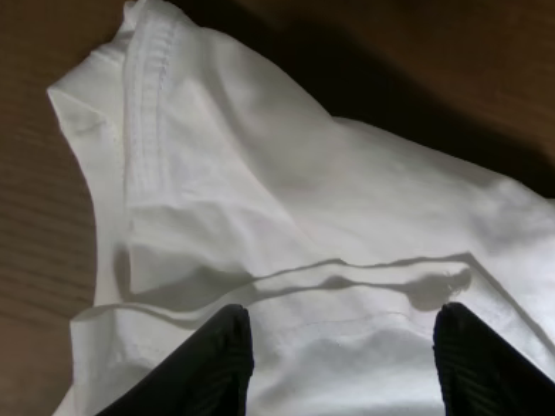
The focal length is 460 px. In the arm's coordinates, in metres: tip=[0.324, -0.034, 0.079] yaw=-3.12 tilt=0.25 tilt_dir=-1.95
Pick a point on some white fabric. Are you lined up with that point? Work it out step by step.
White fabric: pixel (276, 210)
Where the gripper would land: (323, 216)
Gap right in the picture ~ -0.017 m
Gap up in the picture ~ 0.001 m
Picture right, in the arm's axes = (cos(yaw), sin(yaw)) = (cos(-3.12), sin(-3.12)) = (-1.000, -0.022)
Picture up, in the arm's axes = (-sin(yaw), cos(yaw)) = (0.022, -1.000)
Move = gap right * picture right + gap up * picture up = -0.017 * (-1.000, -0.022) + 0.001 * (0.022, -1.000) = (0.017, -0.001) m
Goal = tip + move = (0.324, -0.034) + (0.017, -0.001) = (0.341, -0.035) m
Distance to move = sqrt(0.017**2 + (-0.001)**2) = 0.017 m
Lined up (within 0.02 m)? 0.017 < 0.02, so yes
